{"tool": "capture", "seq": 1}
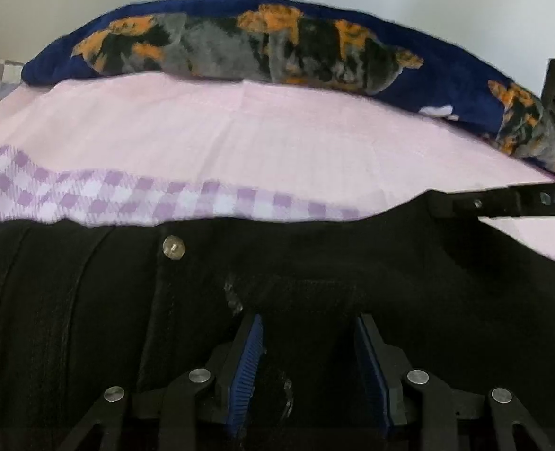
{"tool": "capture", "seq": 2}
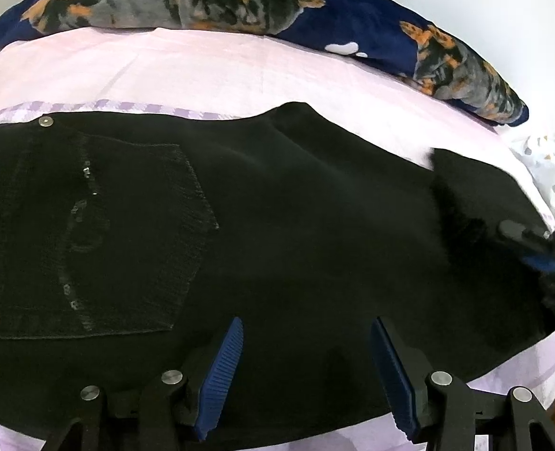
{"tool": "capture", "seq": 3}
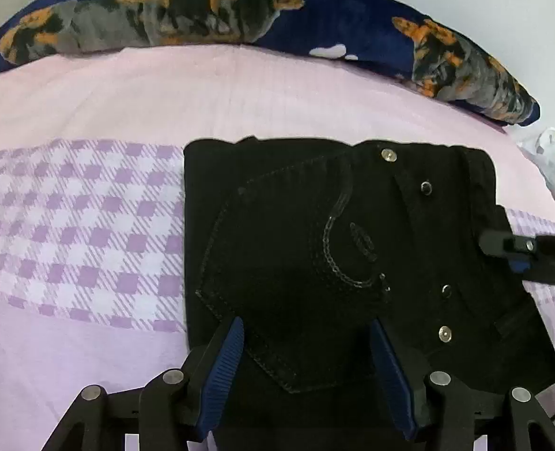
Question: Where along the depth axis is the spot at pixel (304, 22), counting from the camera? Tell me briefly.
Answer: The depth of the spot at pixel (304, 22) is 30.5 cm.

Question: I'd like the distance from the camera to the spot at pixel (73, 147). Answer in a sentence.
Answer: The image puts the spot at pixel (73, 147) at a depth of 18.8 cm.

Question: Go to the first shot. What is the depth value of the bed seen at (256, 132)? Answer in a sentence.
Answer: Measured from the camera, the bed seen at (256, 132) is 25.1 cm away.

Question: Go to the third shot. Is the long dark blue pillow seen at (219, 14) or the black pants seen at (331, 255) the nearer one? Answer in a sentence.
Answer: From the camera's viewpoint, the closer of the long dark blue pillow seen at (219, 14) and the black pants seen at (331, 255) is the black pants.

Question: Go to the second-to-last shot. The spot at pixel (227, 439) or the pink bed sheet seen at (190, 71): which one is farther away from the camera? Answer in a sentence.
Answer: In terms of distance to the camera, between the spot at pixel (227, 439) and the pink bed sheet seen at (190, 71) the larger belongs to the pink bed sheet seen at (190, 71).

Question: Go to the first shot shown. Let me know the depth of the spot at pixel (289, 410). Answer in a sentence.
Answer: The image puts the spot at pixel (289, 410) at a depth of 10.0 cm.

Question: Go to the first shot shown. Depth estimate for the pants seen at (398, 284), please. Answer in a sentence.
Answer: From the lens, the pants seen at (398, 284) are about 14.1 cm away.

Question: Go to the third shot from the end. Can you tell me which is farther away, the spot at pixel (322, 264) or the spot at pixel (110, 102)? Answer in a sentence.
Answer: Ranking the spot at pixel (322, 264) and the spot at pixel (110, 102) by depth, the farther comes out as the spot at pixel (110, 102).

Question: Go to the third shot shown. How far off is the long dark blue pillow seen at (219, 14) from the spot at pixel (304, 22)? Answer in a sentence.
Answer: distance from the spot at pixel (304, 22) to the long dark blue pillow seen at (219, 14) is roughly 10.7 cm

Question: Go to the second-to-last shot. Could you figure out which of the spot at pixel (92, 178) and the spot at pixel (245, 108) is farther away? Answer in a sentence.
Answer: Ranking the spot at pixel (92, 178) and the spot at pixel (245, 108) by depth, the farther comes out as the spot at pixel (245, 108).

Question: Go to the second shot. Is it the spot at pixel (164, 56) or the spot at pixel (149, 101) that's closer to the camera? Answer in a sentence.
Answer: In the comparison between the spot at pixel (164, 56) and the spot at pixel (149, 101), the closer to the camera is the spot at pixel (149, 101).

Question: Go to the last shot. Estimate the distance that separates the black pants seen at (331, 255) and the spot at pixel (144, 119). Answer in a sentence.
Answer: The actual distance between the black pants seen at (331, 255) and the spot at pixel (144, 119) is close to 19.5 cm.

